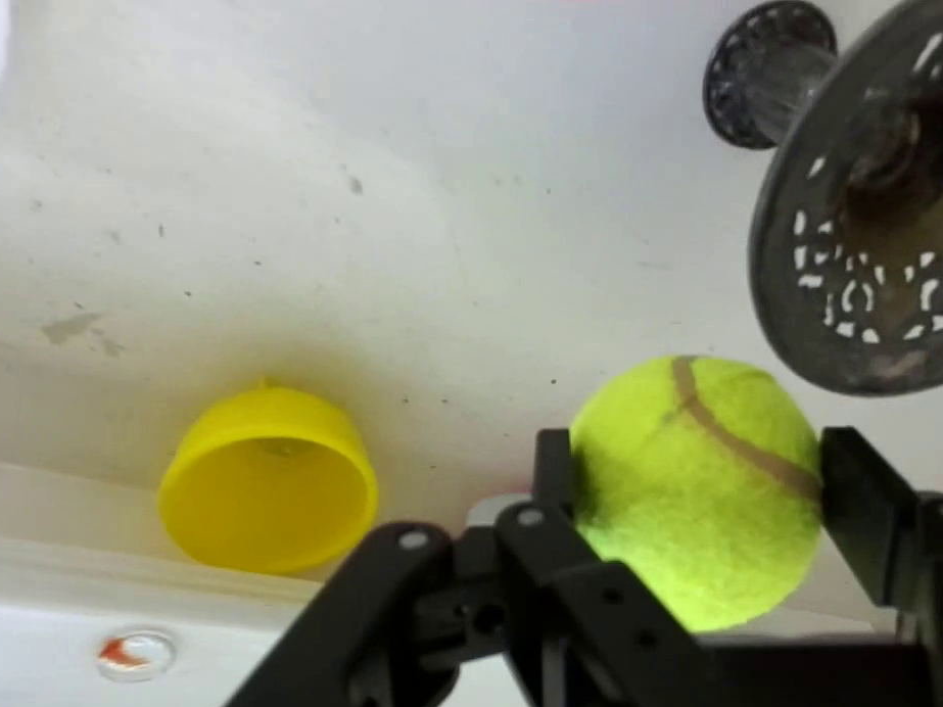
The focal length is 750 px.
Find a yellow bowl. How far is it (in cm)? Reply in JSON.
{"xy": [270, 486], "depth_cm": 23.8}
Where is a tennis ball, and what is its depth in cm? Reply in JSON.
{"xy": [697, 509], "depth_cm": 14.4}
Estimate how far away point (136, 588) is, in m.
0.183
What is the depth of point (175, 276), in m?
0.203
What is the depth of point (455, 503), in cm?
28.3
